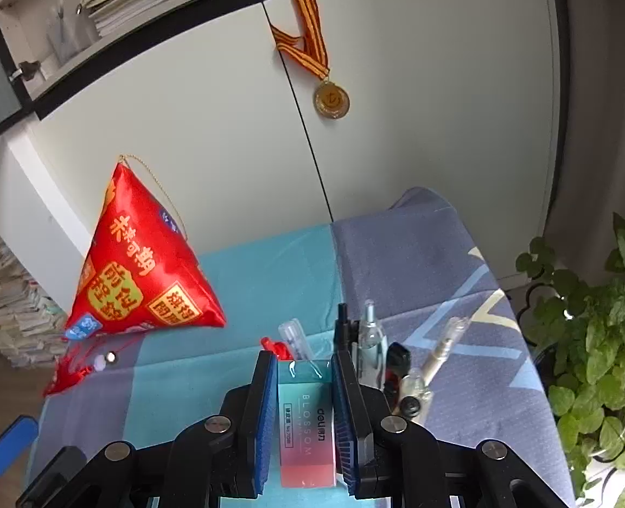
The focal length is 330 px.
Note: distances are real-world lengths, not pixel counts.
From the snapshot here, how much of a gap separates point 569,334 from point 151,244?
0.596 m

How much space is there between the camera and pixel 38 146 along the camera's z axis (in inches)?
19.84

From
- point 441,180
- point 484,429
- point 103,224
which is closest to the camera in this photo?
point 484,429

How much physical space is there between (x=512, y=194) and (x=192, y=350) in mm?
714

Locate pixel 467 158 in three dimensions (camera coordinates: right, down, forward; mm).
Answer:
(312, -196, 605)

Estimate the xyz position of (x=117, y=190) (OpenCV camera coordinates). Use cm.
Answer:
(-20.6, -7.1, 30.8)

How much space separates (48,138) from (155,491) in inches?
29.07

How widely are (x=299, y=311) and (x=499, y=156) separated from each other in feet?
1.791

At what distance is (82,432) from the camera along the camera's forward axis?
0.285 metres

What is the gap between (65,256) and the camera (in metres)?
0.623

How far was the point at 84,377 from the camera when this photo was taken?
34.8 cm

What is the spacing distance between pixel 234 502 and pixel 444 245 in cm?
33.6

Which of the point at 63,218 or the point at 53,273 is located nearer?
the point at 63,218

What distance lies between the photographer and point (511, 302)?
2.762 ft

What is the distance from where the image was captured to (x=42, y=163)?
0.522 meters

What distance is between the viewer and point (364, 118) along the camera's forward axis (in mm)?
551

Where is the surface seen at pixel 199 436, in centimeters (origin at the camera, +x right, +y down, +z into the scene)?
(-2.7, 4.4, 6.9)

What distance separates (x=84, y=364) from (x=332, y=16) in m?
0.635

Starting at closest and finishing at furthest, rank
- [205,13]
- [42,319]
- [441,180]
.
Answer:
[205,13] → [441,180] → [42,319]

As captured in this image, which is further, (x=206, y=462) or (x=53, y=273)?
(x=53, y=273)

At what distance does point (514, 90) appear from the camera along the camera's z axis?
1.659 feet

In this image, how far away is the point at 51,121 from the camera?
0.481 meters

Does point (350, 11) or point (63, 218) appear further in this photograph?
point (63, 218)
